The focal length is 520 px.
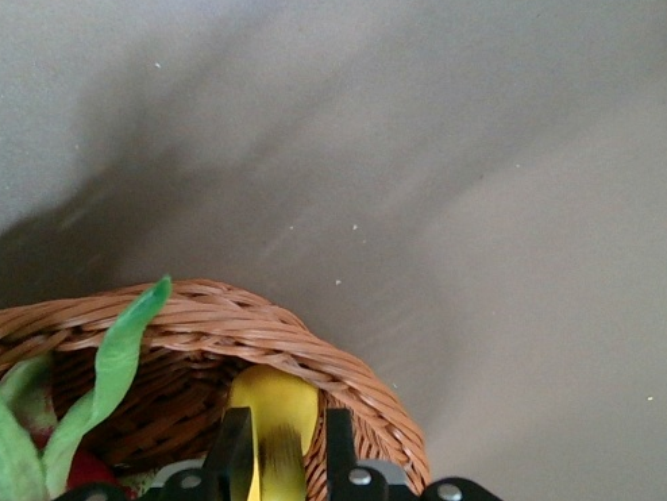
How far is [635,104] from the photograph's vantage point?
9.28 inches

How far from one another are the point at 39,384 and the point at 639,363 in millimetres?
327

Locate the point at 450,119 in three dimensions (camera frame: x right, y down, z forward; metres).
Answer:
(0.050, -0.056, 0.222)

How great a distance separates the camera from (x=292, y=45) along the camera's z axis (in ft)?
0.644

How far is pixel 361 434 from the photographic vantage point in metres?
0.222

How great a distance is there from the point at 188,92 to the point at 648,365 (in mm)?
310

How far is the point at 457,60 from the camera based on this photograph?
211mm

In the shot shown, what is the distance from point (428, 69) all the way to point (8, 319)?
6.91 inches

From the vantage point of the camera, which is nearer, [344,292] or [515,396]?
[344,292]

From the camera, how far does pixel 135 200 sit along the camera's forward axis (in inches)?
8.38

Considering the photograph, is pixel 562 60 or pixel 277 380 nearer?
pixel 277 380

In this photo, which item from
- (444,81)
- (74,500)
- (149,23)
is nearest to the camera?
(74,500)

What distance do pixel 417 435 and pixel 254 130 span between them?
5.51 inches

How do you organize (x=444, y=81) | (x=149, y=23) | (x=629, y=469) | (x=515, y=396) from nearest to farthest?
(x=149, y=23)
(x=444, y=81)
(x=515, y=396)
(x=629, y=469)

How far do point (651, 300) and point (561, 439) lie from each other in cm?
11.1

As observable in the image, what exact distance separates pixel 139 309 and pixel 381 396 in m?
0.100

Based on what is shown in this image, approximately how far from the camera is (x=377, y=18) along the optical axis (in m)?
0.197

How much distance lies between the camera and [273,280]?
244 millimetres

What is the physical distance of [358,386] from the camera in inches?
7.53

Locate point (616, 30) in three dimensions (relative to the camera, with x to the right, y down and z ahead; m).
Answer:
(0.118, -0.092, 0.217)

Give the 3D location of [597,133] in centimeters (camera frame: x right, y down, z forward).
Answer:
(12.1, -5.4, 23.9)

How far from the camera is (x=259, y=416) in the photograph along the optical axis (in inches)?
7.01

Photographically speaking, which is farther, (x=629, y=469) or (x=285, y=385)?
(x=629, y=469)
